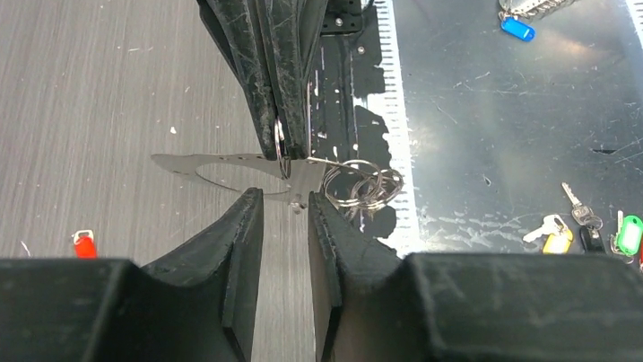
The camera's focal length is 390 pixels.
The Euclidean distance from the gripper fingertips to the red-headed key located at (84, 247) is 44.2 centimetres.
